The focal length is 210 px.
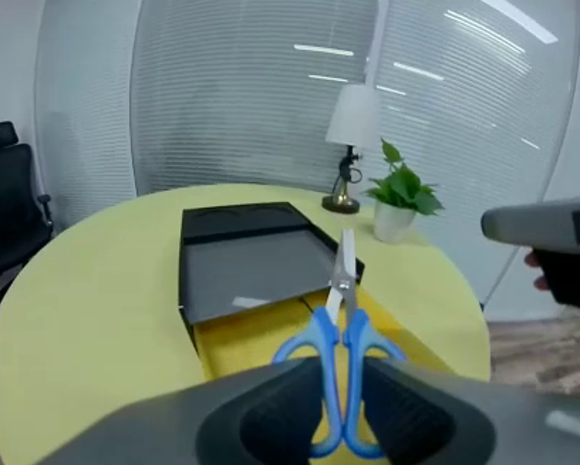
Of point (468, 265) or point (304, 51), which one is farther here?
point (468, 265)

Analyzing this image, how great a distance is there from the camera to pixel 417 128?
730 mm

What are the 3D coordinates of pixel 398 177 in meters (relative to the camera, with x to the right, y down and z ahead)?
(0.222, -0.121, 0.404)

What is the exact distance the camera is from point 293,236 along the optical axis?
33.9cm

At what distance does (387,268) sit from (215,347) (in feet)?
1.072

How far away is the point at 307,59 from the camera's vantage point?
0.711 meters

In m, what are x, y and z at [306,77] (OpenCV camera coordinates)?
(0.041, -0.600, 0.742)

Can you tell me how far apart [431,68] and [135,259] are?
3.602ft

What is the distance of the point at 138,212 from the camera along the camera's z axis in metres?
0.564

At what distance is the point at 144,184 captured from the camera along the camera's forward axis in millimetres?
1044

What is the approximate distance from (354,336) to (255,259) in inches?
7.74

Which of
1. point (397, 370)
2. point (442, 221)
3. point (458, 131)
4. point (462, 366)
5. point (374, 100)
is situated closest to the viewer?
point (397, 370)

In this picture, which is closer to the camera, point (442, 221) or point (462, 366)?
point (462, 366)

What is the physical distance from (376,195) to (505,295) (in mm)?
1330

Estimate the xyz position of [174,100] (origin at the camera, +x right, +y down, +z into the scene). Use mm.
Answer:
(-526, -579, 852)

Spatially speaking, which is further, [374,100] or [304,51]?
[304,51]

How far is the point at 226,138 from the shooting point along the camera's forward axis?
0.892 metres

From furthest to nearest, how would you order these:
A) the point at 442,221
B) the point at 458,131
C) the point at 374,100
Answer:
the point at 442,221, the point at 458,131, the point at 374,100

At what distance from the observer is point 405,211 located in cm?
42.5

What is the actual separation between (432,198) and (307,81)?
2.165 feet

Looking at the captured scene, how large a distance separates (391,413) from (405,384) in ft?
0.055

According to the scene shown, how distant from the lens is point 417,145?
0.757 meters

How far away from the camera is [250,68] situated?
0.761 m
